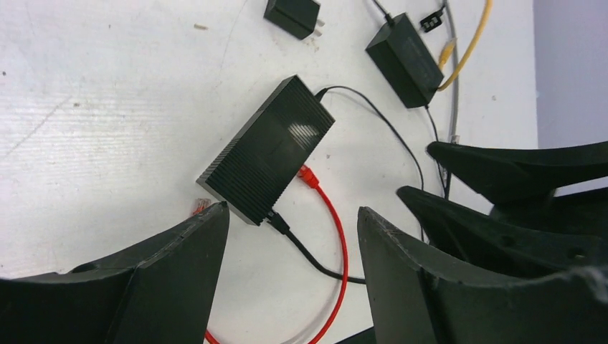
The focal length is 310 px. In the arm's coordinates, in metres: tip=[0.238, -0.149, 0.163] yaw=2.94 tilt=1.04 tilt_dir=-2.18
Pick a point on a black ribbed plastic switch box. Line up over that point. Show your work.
Black ribbed plastic switch box: at (247, 175)
Going straight down, the gripper lands at: (200, 197)
Gap right in the image ≈ 0.035 m
Gap up in the image ≈ 0.020 m
Image right, in the arm's axes = (cos(yaw), sin(yaw)) = (cos(2.94), sin(2.94)) = (-0.980, 0.200)
Image up, in the arm's axes = (-sin(yaw), cos(yaw)) = (-0.200, -0.980)
Move = gap right × image right + gap up × image up = 0.035 × (-0.980, 0.200) + 0.020 × (-0.200, -0.980) = (-0.038, -0.013) m
Target = tip + move = (0.238, -0.149) + (-0.038, -0.013) = (0.200, -0.162) m
Distance to move = √((-0.038)² + (-0.013)²) = 0.040 m
Lined up before the move (within 0.02 m)? 0.040 ≥ 0.02, so no
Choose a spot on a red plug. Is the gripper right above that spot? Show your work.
Red plug: at (307, 175)
Going straight down, the gripper lands at: (200, 197)
Gap right in the image ≈ 0.105 m
Gap up in the image ≈ 0.021 m
Image right, in the arm's axes = (cos(yaw), sin(yaw)) = (cos(2.94), sin(2.94)) = (-0.980, 0.200)
Image up, in the arm's axes = (-sin(yaw), cos(yaw)) = (-0.200, -0.980)
Move = gap right × image right + gap up × image up = 0.105 × (-0.980, 0.200) + 0.021 × (-0.200, -0.980) = (-0.107, 0.000) m
Target = tip + move = (0.238, -0.149) + (-0.107, 0.000) = (0.131, -0.149) m
Distance to move = √((-0.107)² + 0.000²) = 0.107 m
Lined up (within 0.02 m)? 0.107 ≥ 0.02, so no
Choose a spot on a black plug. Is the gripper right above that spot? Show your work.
Black plug: at (292, 14)
Going straight down, the gripper lands at: (200, 197)
Gap right in the image ≈ 0.077 m
Gap up in the image ≈ 0.181 m
Image right, in the arm's axes = (cos(yaw), sin(yaw)) = (cos(2.94), sin(2.94)) = (-0.980, 0.200)
Image up, in the arm's axes = (-sin(yaw), cos(yaw)) = (-0.200, -0.980)
Move = gap right × image right + gap up × image up = 0.077 × (-0.980, 0.200) + 0.181 × (-0.200, -0.980) = (-0.112, -0.162) m
Target = tip + move = (0.238, -0.149) + (-0.112, -0.162) = (0.126, -0.311) m
Distance to move = √((-0.112)² + (-0.162)²) = 0.197 m
Lined up (within 0.02 m)? 0.197 ≥ 0.02, so no
